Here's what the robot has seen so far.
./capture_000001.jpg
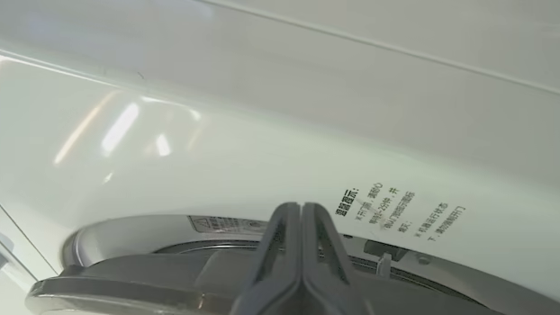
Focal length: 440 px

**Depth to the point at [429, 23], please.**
0.171 m.

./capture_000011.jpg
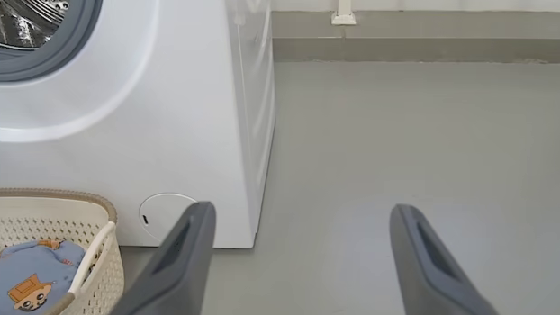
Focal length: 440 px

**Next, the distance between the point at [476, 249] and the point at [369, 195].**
0.189 m.

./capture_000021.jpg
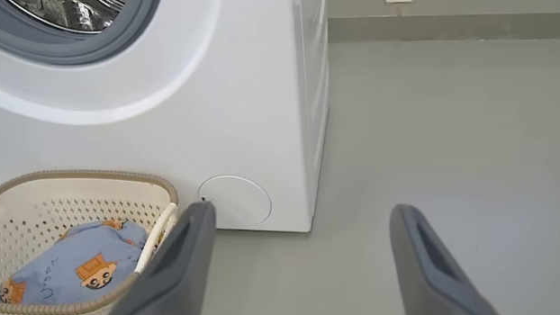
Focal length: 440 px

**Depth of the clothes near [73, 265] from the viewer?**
0.564 m.

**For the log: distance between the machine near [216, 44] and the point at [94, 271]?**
0.316 m.

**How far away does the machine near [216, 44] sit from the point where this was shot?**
0.472 m.

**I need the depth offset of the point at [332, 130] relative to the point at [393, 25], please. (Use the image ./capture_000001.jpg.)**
-0.030 m.

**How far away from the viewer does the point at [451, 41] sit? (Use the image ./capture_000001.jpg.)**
0.167 m.

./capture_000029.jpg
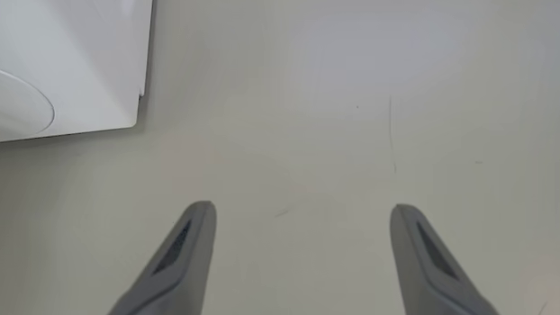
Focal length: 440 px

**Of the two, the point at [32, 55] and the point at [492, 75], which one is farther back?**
The point at [492, 75].

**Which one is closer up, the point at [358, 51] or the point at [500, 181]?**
The point at [500, 181].

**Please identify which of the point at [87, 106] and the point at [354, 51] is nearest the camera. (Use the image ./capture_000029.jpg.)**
The point at [87, 106].

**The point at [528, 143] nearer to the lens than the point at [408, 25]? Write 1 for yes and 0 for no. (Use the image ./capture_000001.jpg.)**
1

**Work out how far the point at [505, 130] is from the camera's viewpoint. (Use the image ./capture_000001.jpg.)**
0.146 m.

